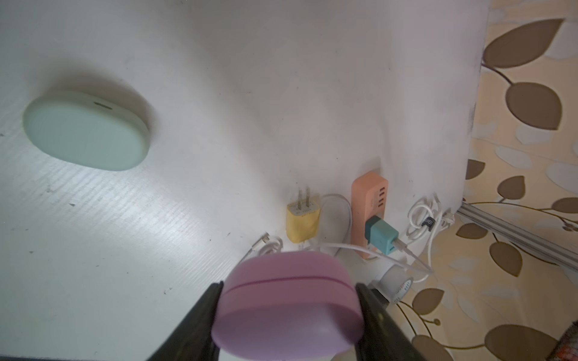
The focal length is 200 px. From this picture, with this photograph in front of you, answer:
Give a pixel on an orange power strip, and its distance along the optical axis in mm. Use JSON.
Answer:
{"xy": [369, 190], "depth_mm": 301}

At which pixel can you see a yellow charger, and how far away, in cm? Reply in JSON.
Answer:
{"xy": [302, 223], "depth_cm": 25.7}

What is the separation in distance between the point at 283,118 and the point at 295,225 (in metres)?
0.12

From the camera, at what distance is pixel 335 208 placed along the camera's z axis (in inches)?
12.77

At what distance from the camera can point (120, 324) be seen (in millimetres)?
210

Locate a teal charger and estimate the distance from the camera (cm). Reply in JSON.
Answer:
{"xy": [381, 235], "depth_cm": 30.9}

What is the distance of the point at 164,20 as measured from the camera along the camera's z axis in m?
0.14

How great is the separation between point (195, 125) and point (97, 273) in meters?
0.15

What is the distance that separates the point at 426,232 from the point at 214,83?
0.54m

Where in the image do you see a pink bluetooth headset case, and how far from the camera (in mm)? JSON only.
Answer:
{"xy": [290, 300], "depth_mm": 65}

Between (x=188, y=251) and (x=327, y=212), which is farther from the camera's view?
(x=327, y=212)

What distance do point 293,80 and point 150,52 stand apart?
0.392ft

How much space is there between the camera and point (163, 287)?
0.22 meters

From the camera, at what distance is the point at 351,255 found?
41.9cm

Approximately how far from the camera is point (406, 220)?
0.49m

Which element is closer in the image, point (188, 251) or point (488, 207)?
point (188, 251)

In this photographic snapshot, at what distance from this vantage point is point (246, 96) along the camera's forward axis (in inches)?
7.30

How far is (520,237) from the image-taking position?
61.4 centimetres

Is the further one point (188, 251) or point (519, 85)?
point (519, 85)

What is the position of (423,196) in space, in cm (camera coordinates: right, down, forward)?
(33.3, 3.8, 49.4)

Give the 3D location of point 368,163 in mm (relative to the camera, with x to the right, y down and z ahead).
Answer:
(128, -25, 322)
